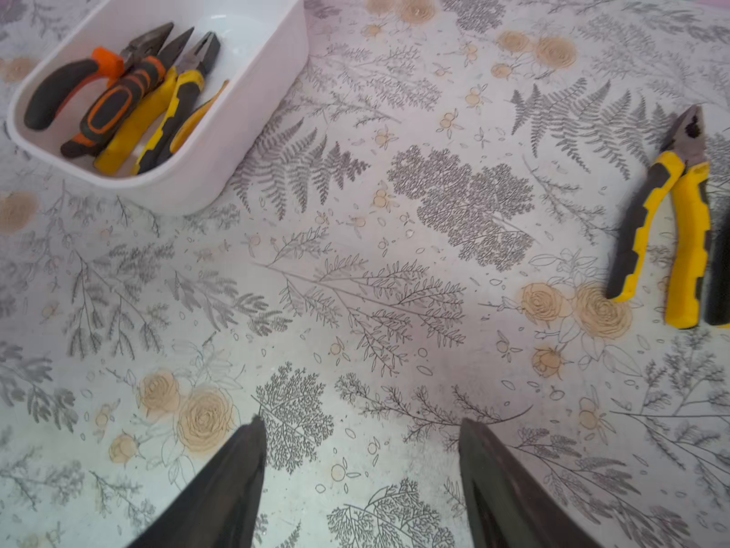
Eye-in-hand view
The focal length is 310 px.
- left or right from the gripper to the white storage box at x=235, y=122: Left.
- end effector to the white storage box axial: 0.202m.
